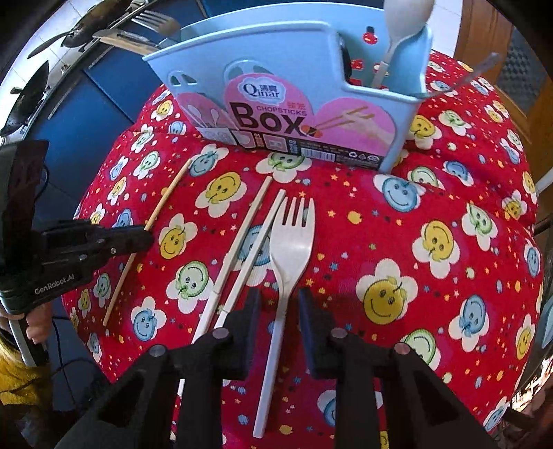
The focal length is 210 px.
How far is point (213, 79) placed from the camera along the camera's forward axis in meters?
0.10

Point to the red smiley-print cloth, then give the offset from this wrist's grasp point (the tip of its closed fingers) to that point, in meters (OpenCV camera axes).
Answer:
(414, 259), offset (0.086, -0.024, -0.016)

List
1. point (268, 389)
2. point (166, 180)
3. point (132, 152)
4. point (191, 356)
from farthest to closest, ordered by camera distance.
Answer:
point (132, 152) > point (166, 180) > point (268, 389) > point (191, 356)

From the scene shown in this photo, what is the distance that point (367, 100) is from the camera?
86 mm

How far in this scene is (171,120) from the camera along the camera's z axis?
0.751 feet

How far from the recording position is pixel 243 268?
132 millimetres

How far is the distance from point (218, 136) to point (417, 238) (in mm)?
182

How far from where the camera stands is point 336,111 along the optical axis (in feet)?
0.33

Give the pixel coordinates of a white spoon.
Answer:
(404, 24)

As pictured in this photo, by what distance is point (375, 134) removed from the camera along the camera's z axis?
4.24 inches

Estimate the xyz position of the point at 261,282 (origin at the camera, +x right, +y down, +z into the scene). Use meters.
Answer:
(-0.010, 0.027, 0.131)

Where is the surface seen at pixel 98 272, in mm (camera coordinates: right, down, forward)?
(-203, 37, 176)

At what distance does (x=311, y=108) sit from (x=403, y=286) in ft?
0.39

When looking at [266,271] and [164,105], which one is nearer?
[266,271]

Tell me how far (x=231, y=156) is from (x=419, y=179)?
16.2cm

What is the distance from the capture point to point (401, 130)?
0.320 ft

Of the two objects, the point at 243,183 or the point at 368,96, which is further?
the point at 243,183

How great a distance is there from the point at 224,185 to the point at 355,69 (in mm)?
137

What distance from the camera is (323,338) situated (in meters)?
0.08
